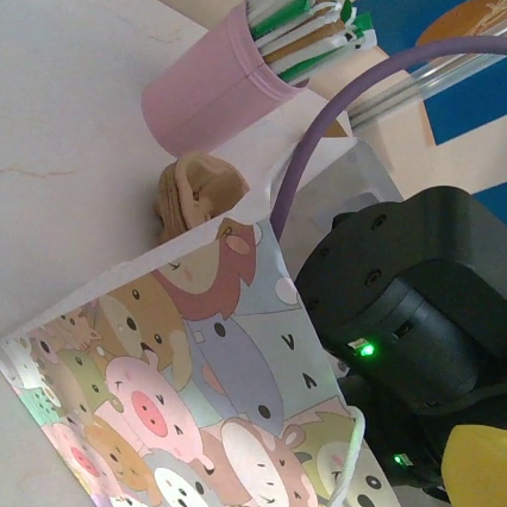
closer to gripper tips (the pink cup, the bag seen at (179, 381)): the bag
